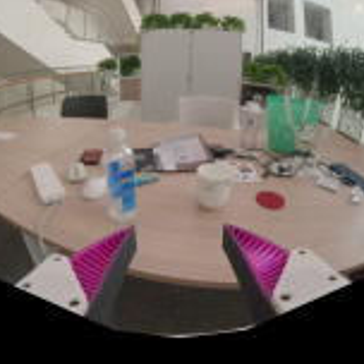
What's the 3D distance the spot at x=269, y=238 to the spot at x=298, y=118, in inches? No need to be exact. 24 inches.
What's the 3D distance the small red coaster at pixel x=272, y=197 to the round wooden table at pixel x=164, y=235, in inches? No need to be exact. 13 inches.
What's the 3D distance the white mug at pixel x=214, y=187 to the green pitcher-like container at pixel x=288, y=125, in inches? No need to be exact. 23 inches.
